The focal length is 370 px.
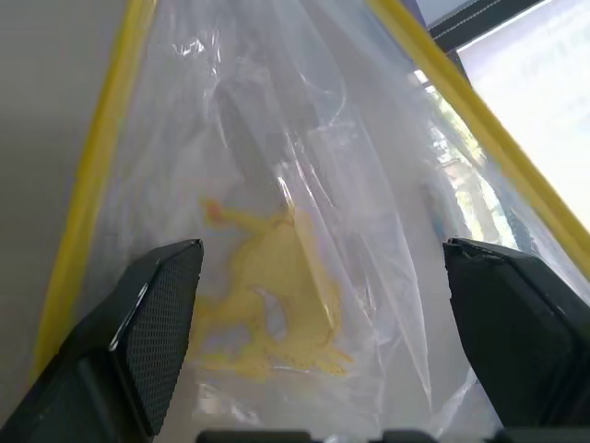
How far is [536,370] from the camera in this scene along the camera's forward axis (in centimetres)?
6.6

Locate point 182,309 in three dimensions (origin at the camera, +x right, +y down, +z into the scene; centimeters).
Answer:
(-2.6, 2.1, 8.7)

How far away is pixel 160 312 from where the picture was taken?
0.241ft

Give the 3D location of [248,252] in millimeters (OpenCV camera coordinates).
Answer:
(-15, 10, 131)

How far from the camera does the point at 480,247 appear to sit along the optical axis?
0.284 feet

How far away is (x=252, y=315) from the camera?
12.8 centimetres

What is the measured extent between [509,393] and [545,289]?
2.3cm

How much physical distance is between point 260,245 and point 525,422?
0.300 feet

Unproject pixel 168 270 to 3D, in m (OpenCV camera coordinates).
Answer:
(-0.026, 0.010, 0.078)

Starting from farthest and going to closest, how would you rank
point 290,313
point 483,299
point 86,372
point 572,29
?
1. point 572,29
2. point 290,313
3. point 483,299
4. point 86,372

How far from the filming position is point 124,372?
62mm

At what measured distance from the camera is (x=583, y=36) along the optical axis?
0.691m

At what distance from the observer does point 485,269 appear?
0.261 ft

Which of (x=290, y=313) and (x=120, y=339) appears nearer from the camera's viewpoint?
(x=120, y=339)

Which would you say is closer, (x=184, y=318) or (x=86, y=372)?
(x=86, y=372)

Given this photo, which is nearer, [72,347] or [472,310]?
[72,347]

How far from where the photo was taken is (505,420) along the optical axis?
0.074m

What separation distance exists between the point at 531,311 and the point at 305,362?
0.293 feet

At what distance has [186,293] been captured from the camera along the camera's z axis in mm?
91

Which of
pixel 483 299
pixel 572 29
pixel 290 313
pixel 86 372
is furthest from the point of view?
pixel 572 29
